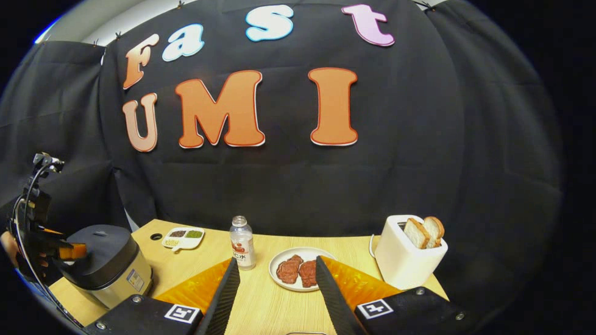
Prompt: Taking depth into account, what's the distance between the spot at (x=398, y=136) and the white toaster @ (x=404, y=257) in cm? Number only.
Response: 46.8

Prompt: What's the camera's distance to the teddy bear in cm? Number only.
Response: No teddy bear in this image.

